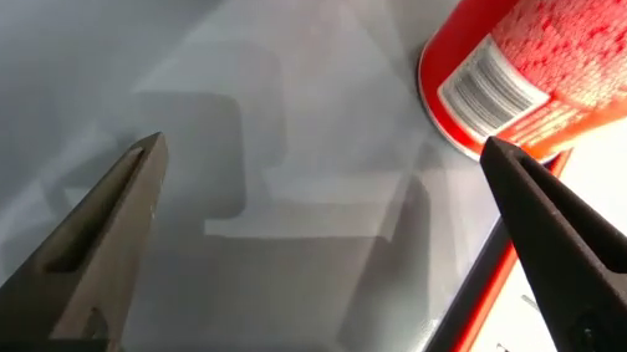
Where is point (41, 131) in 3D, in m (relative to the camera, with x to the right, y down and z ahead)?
(-0.091, -0.015, 0.133)

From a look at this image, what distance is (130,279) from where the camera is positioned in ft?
0.314

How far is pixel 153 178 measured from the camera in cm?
11.3

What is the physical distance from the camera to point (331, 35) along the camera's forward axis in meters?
0.159

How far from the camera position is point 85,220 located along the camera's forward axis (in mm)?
87

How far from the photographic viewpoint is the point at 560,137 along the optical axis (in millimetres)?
127

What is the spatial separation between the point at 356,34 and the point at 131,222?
110 millimetres

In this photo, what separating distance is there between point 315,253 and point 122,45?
0.335 ft

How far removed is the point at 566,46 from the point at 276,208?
9.1 centimetres

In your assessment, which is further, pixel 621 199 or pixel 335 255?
pixel 621 199

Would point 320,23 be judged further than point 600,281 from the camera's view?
Yes

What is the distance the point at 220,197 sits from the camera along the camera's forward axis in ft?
0.441

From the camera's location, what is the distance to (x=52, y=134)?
133 millimetres

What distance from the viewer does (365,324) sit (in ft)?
0.423

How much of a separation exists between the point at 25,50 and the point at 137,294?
3.79 inches

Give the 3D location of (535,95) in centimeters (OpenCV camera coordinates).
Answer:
(6.1, -2.2, 11.3)

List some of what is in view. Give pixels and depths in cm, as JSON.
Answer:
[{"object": "red can", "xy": [546, 49], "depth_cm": 10.2}]

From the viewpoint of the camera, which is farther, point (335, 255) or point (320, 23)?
point (320, 23)
